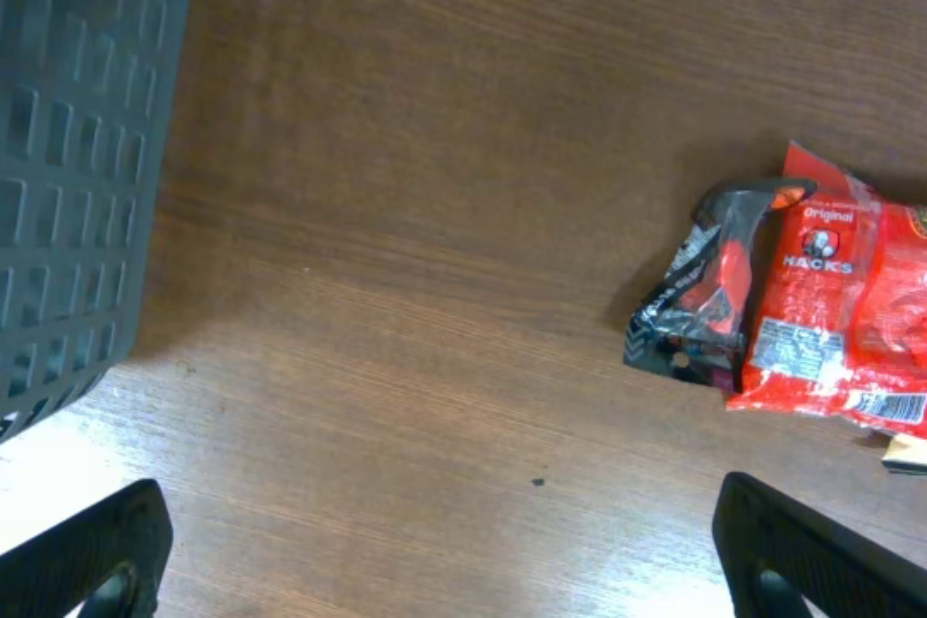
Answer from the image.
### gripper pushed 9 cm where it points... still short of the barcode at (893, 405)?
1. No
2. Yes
2

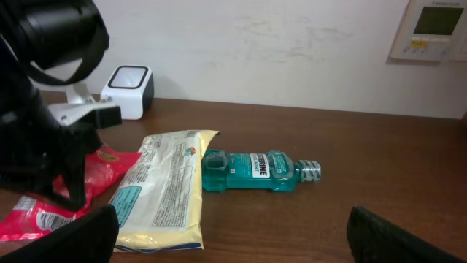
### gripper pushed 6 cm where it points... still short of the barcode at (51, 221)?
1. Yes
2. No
1

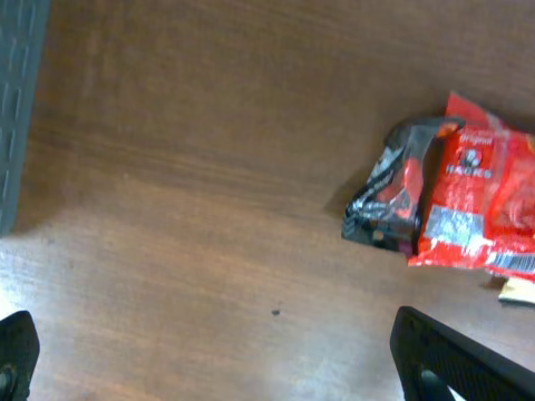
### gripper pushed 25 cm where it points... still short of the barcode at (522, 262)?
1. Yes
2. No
2

